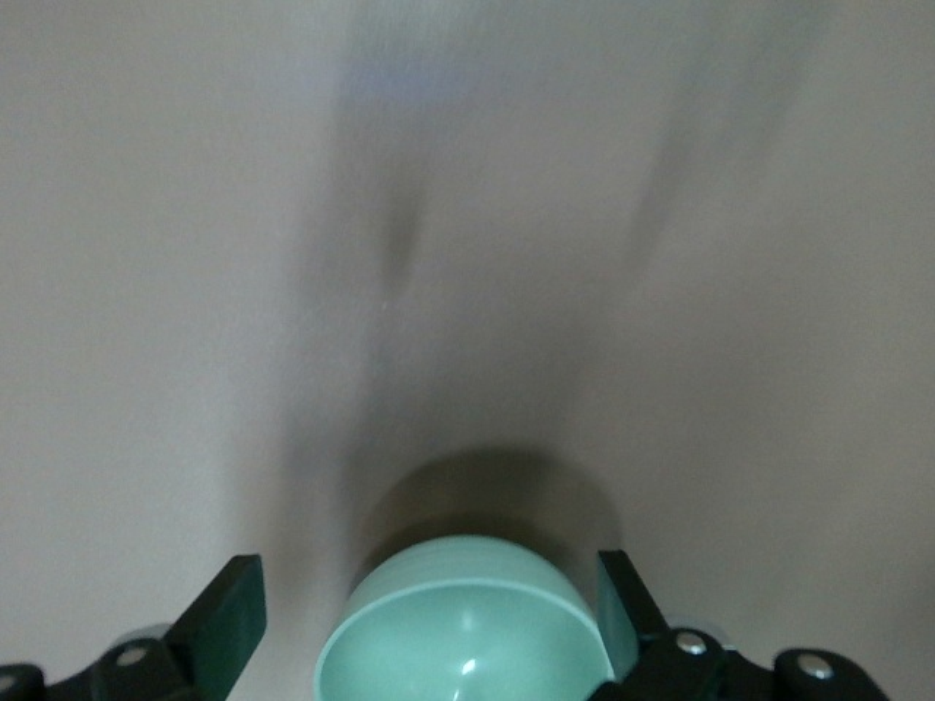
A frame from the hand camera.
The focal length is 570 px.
(1) In the image seen by the wrist camera, must the arm shift upward or downward to aim at the green bowl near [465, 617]? Format: JSON
Solution: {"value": "down"}
(2) What left-right shift would put the TCP in line with the green bowl (centimetres)? Format: JSON Use signs: + is right.
Solution: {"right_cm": 0.9}
